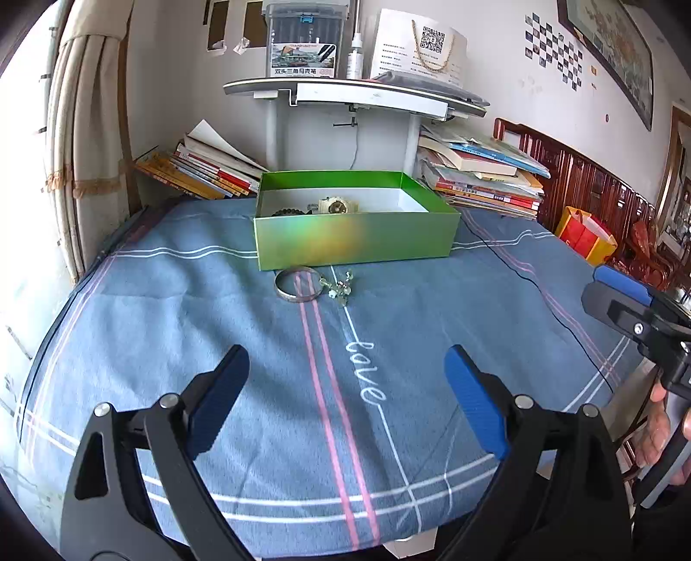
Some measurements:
The depth at the surface at 402,70 is 0.440 meters.
Judging by eye, the cream watch located at 336,206 is 0.435 meters from the camera.
The distance of the surface at 149,325 from the small white shelf located at 354,95 is about 0.405 meters.
The surface at 297,435 is at a depth of 0.165 meters.
In the depth comparison of the surface at 305,254 and the surface at 363,204, the closer one is the surface at 305,254.
The distance separating the cream watch located at 336,206 and the surface at 305,254 is roughly 0.147 meters.
